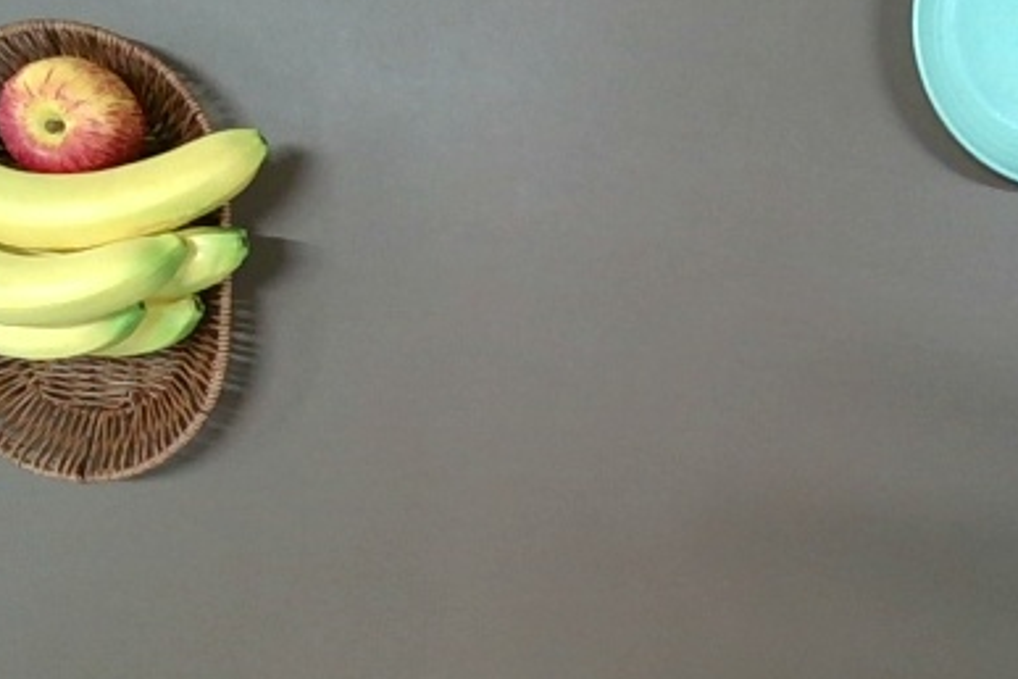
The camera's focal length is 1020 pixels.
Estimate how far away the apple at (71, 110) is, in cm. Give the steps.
Physical size: about 6.4 cm
Opposite edges: (71, 56), (71, 172)
Size in the image = 172 - 56 = 116 px
Depth = focal length * physical size / size in the image = 1020 * 6.4 / 116 = 56.3 cm
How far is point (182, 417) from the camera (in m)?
0.63
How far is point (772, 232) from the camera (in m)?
0.62
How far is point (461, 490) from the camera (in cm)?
66.1
